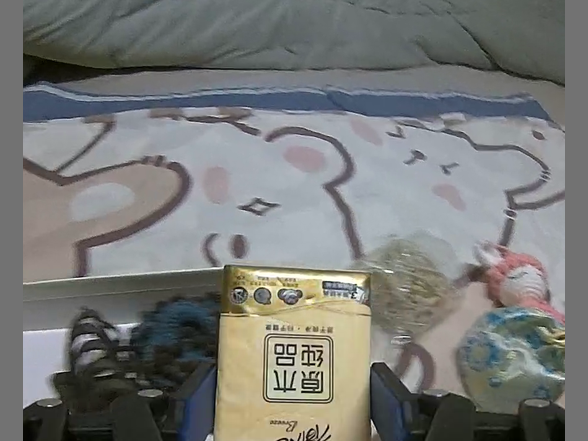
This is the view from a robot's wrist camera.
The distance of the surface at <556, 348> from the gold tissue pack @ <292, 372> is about 25.2 cm.
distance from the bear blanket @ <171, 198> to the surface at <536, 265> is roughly 34.6 cm
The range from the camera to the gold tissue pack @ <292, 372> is 13.9 cm.
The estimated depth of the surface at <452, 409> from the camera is 9.4 cm.
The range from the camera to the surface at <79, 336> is 25.7 cm.
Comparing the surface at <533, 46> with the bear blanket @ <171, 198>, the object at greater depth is the surface at <533, 46>.
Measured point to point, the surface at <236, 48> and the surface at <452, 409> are 66.0 cm apart.
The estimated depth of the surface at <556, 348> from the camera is 29.3 cm.
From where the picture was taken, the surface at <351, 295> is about 15.2 cm away.
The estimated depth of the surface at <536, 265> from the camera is 38.0 cm.
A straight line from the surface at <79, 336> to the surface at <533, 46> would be 96.0 cm long.
